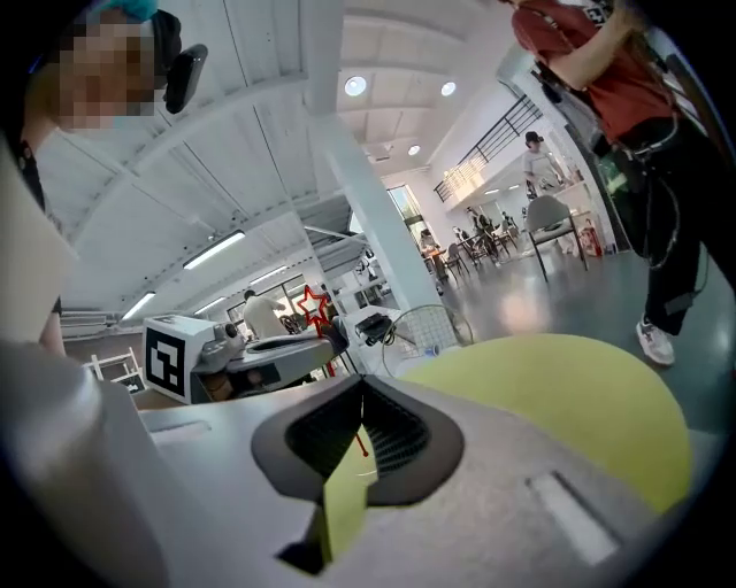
what is distance of point (414, 316) to the camera
=> About 118.9 centimetres
How far into the scene is point (327, 154), counting from the camera?
=> About 123.5 centimetres
So is point (373, 232) further from the camera than 250 centimetres, would you say?
=> No
How far off is point (362, 193) from point (327, 154)?
=> About 55.5 centimetres
